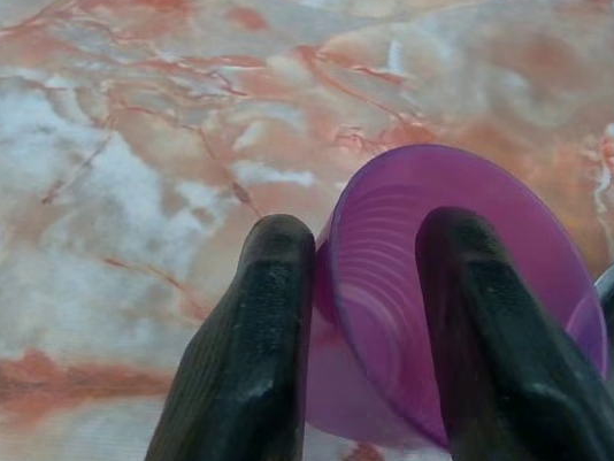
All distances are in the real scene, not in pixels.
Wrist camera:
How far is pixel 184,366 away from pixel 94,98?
Estimated: 21.6 centimeters.

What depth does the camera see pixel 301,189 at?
I'd estimate 22.1 centimeters.

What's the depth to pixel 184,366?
It's about 6.5 centimeters away.

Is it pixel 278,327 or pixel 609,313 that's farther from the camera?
It's pixel 609,313.

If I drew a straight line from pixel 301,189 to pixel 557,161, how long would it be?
~14.0 centimeters

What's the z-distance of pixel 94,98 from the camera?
It's roughly 24.0 centimeters from the lens.

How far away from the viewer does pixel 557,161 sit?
Approximately 24.2 centimeters.

